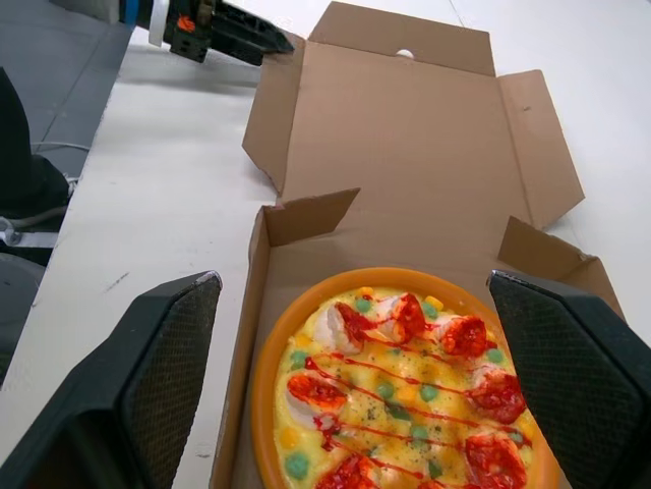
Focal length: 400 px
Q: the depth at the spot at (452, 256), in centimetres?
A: 29.4 centimetres.
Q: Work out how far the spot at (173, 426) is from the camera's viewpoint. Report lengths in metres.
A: 0.070 metres.
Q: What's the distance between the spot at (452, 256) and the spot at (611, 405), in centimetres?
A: 23.9 centimetres.
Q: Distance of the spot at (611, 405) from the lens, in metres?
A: 0.060 metres.
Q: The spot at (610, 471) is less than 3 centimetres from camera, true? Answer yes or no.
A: No.
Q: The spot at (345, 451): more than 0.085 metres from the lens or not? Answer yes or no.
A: Yes.
